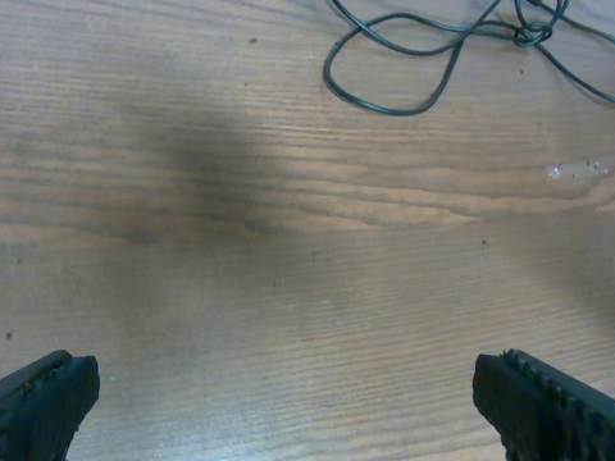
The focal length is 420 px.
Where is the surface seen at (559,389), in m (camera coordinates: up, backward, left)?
(-0.029, -0.077, -0.046)

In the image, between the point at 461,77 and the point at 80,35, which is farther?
the point at 461,77

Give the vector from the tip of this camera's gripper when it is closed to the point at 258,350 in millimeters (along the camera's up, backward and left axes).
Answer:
(-45, -176, 27)

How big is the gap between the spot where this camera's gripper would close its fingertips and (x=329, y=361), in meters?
0.198

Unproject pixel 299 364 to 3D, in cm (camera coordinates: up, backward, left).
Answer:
(-8.9, -27.7, 0.6)

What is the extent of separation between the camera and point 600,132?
0.463 metres

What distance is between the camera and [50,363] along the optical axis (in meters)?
0.080

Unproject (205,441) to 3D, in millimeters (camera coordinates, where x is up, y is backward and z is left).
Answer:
(-126, -244, 61)

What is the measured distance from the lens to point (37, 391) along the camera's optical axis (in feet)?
0.245

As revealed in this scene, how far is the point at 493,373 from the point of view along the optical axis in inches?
3.69

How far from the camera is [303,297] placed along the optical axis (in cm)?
29.3

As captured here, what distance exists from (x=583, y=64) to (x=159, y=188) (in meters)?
0.505

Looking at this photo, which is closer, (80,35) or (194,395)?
(194,395)

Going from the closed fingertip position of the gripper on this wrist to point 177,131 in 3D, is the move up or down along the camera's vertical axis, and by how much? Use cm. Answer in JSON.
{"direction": "up", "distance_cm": 10.7}

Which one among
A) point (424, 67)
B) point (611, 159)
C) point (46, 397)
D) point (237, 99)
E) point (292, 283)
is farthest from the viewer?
point (611, 159)

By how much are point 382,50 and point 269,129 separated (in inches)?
6.06

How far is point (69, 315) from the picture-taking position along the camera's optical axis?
243 millimetres

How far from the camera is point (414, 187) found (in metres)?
0.357

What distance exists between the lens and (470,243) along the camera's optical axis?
35.5cm

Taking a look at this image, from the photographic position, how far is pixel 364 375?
289 mm

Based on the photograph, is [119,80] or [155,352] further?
[119,80]

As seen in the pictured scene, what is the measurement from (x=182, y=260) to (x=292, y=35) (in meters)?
0.229

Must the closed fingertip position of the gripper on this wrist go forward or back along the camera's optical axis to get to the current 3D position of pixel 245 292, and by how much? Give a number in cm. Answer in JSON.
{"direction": "forward", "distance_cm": 18.6}

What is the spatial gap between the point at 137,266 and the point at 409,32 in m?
0.345

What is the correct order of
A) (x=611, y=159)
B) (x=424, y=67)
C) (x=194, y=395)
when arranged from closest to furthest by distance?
(x=194, y=395) → (x=424, y=67) → (x=611, y=159)

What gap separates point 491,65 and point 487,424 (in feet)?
1.143

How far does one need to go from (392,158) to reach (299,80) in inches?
4.11
